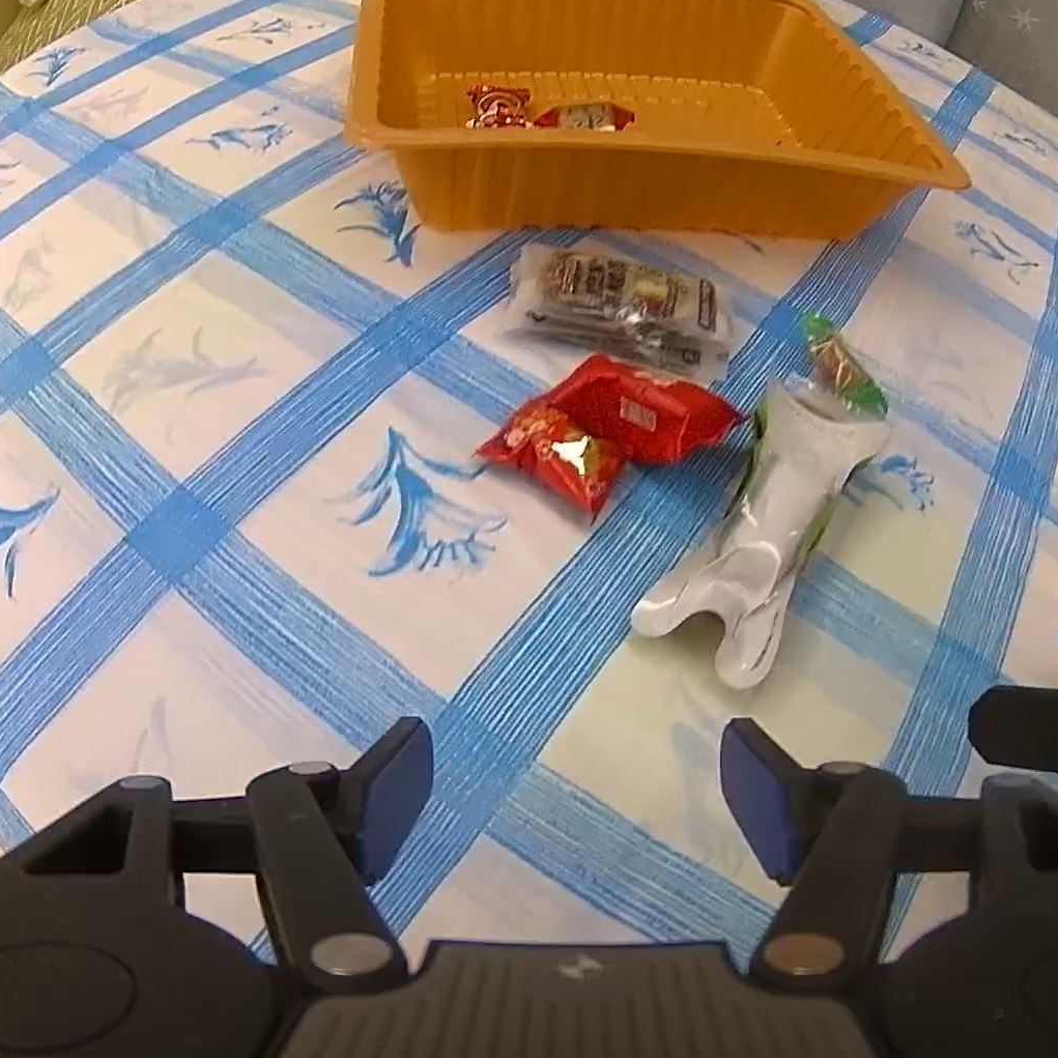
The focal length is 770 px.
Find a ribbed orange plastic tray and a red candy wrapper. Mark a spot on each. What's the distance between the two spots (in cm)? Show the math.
Ribbed orange plastic tray: pixel (764, 120), depth ≈ 40.7 cm
Red candy wrapper: pixel (539, 438), depth ≈ 24.3 cm
Gap across the image ≈ 25.5 cm
Depth gap = 40.7 - 24.3 = 16.4 cm
Straight-line distance = sqrt(gap across the image^2 + depth gap^2) = sqrt(25.5^2 + 16.4^2) = 30.3 cm
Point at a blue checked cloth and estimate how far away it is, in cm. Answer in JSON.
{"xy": [142, 392], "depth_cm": 25.2}
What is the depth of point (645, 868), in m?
0.196
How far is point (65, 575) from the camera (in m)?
0.212
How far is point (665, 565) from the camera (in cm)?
24.7
